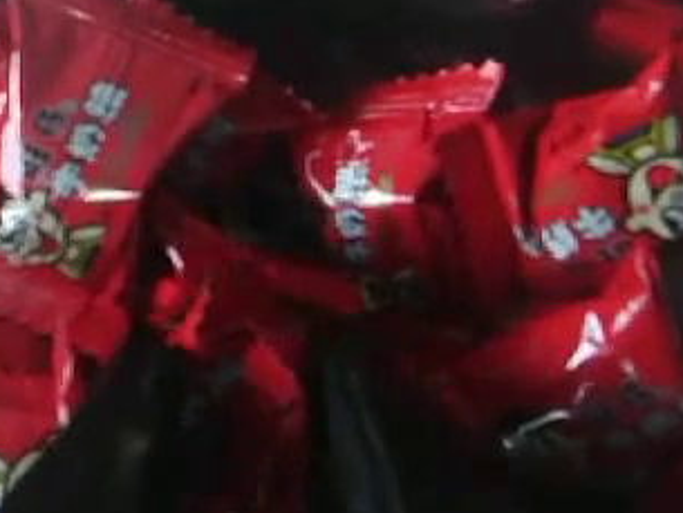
How far does the spot at pixel (305, 404) lie from the point of view of this shot? 121mm
Does the spot at pixel (323, 388) or the spot at pixel (446, 402) sit farther from the camera? The spot at pixel (446, 402)
The spot at pixel (323, 388) is how far from the spot at pixel (446, 402)? 27mm
Compute the depth of the spot at pixel (587, 204) in camera coordinates. 120mm
What is the Euclidean distance between the spot at pixel (587, 204) and the spot at pixel (305, 404)? 37mm
I need the actual distance from the spot at pixel (68, 294) to the spot at pixel (146, 234), not the on-screen one. 12mm
